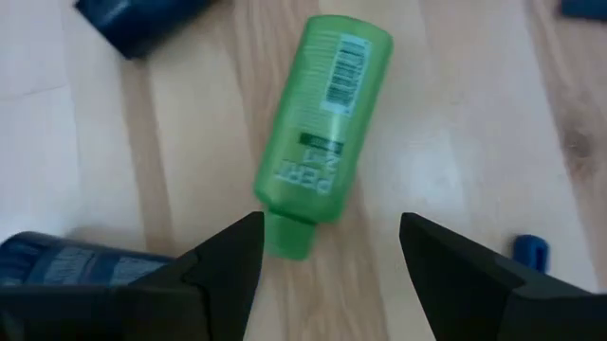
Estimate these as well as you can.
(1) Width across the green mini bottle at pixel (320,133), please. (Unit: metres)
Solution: 0.036
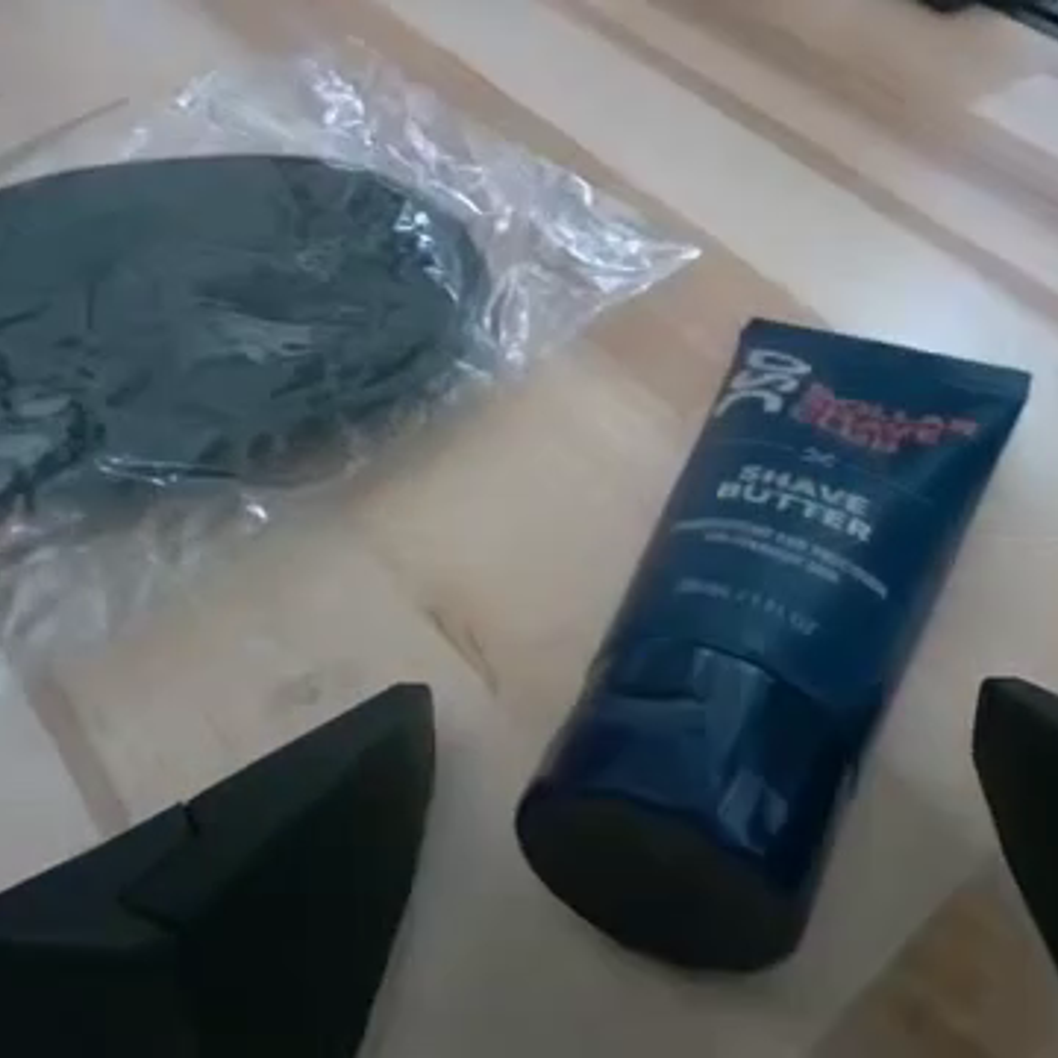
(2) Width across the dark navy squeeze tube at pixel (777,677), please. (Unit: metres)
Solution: 0.032
